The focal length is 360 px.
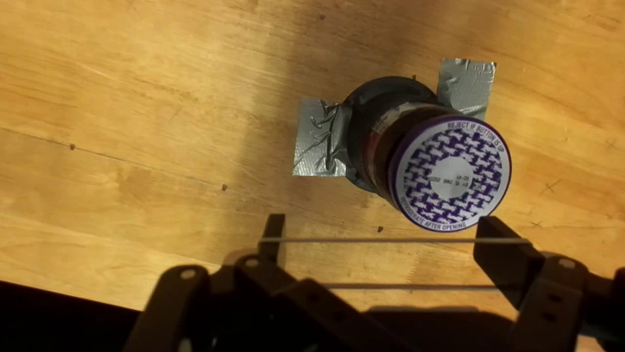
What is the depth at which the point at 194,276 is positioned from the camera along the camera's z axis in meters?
0.106

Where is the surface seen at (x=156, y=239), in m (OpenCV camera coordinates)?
(-0.147, 0.057, 0.333)

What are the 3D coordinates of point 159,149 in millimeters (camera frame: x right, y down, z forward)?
(-134, -25, 311)

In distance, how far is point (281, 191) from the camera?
1.077 ft

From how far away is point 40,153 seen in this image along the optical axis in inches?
12.07

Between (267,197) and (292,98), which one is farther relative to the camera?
(267,197)

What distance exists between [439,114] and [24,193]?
348 millimetres

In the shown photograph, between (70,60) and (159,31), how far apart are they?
0.076 metres

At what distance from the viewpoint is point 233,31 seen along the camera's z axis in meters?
0.289

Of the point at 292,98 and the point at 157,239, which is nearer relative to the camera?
the point at 292,98

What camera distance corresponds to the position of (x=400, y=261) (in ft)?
1.175

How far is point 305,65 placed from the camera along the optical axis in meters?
0.300

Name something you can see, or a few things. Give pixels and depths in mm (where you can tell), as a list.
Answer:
- thin rubber band [381, 240]
- cup [451, 173]: 192 mm

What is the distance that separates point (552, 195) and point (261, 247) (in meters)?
0.331

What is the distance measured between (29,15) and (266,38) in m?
0.183

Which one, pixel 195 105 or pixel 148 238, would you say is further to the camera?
pixel 148 238

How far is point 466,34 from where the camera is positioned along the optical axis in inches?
11.88

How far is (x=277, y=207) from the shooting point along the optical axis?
33.2 cm
